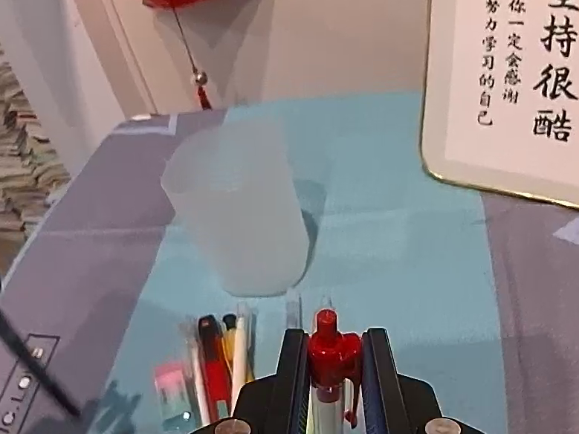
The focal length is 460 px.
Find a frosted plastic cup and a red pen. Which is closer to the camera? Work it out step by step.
Frosted plastic cup: at (248, 190), depth ≈ 24.1 cm
Red pen: at (335, 354), depth ≈ 11.3 cm
Comparison: 11.3 < 24.1
Closer to the camera: red pen
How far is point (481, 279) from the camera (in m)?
0.28
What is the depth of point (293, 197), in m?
0.28
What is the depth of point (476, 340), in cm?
25.1
